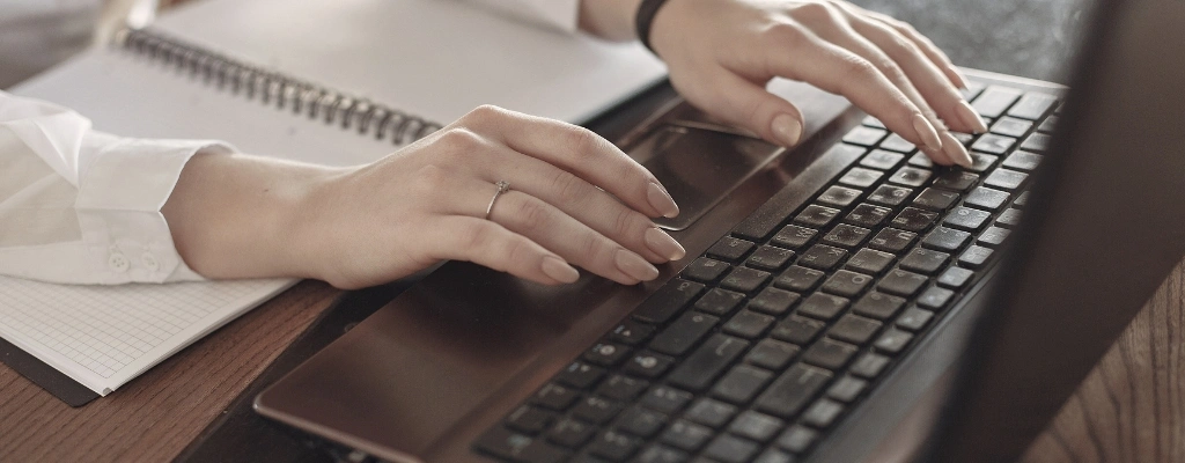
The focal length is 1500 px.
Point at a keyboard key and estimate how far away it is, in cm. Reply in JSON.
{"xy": [793, 391], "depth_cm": 45.0}
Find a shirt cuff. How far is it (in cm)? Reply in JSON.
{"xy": [133, 206], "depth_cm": 57.8}
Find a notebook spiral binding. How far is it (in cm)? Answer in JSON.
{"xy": [277, 88], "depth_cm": 71.0}
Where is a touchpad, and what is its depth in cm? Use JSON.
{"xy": [699, 166], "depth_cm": 60.2}
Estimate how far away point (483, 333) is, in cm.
50.4
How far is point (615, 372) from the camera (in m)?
0.47
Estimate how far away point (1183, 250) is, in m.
0.52
